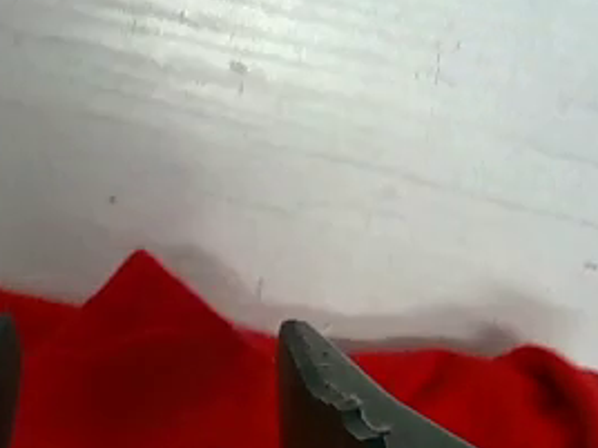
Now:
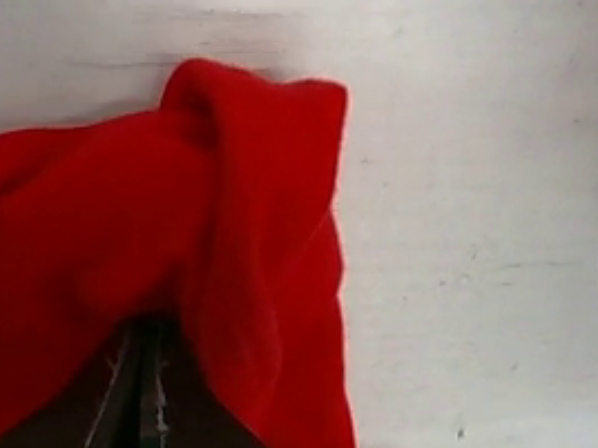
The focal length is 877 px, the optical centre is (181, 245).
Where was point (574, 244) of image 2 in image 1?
out of view
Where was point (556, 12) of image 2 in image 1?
out of view
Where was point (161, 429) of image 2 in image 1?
on the gripper
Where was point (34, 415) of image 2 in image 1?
on the gripper
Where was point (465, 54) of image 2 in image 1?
out of view
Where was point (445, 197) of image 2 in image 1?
out of view
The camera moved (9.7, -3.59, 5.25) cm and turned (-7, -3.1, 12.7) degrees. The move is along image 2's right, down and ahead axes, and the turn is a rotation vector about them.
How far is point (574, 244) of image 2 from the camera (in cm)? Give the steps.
Match in image 1: out of view, so can't triangulate
Depth by eye ≈ 16.3 cm
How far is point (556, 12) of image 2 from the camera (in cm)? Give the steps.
Match in image 1: out of view, so can't triangulate
Depth by eye ≈ 14.7 cm
